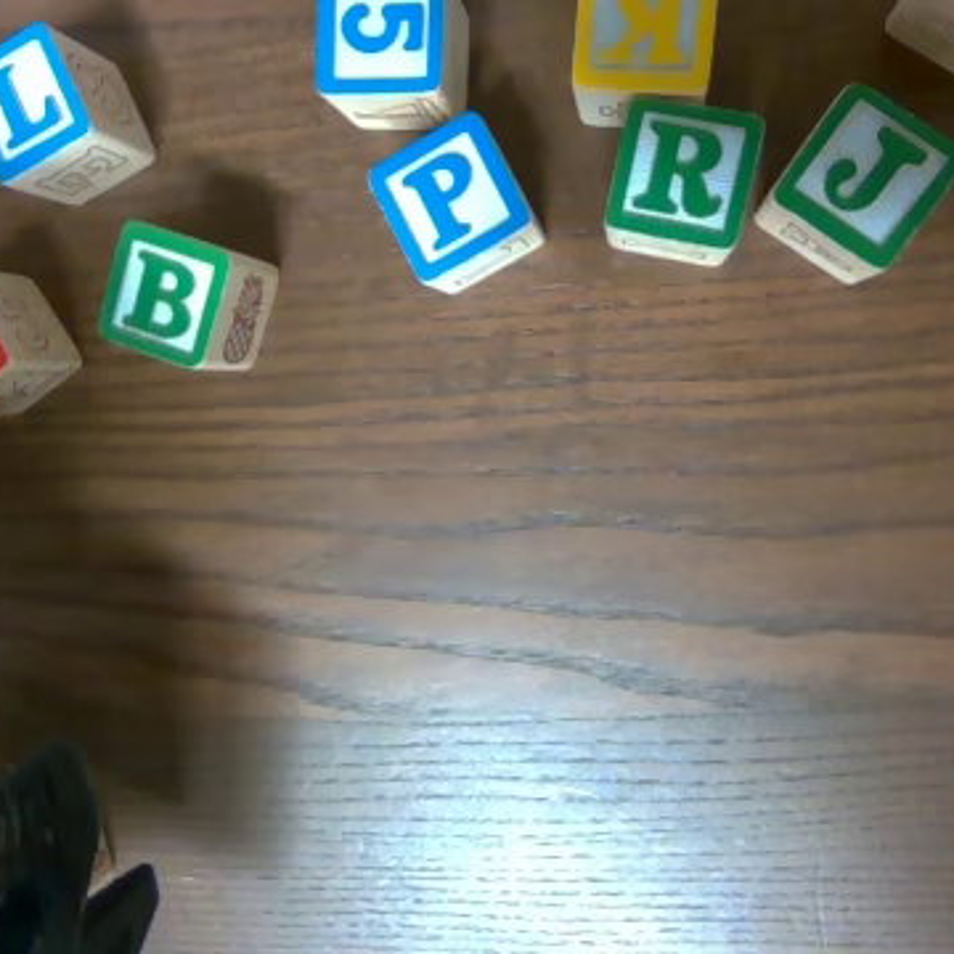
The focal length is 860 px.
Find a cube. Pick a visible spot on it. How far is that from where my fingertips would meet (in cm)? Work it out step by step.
Where the fingertips would meet: pixel (501, 788), depth ≈ 9.5 cm
Cube: pixel (867, 181), depth ≈ 18.2 cm
Forward = object depth - fingertip depth = 18.2 - 9.5 = 8.7 cm
Right of the fingertips ≈ 7.8 cm
Down from the fingertips ≈ -9.7 cm
Total distance = √(forward² + right² + down²) = √(8.7² + 7.8² + (-9.7)²) = 15.2 cm
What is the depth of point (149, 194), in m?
0.24
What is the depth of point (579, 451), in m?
0.23
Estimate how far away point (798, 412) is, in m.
0.22
